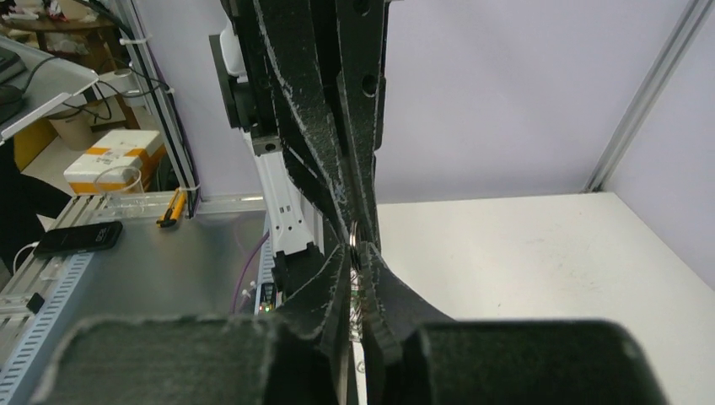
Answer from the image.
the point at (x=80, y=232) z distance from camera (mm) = 755
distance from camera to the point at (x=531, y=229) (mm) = 805
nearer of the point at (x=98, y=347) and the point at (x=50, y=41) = point at (x=98, y=347)
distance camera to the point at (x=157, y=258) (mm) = 723
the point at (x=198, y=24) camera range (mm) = 613
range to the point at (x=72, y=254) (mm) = 725
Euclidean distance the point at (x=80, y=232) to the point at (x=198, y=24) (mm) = 500
